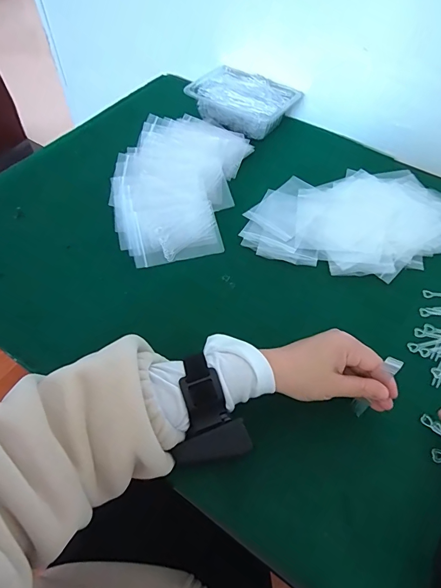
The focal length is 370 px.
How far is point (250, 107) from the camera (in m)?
0.654
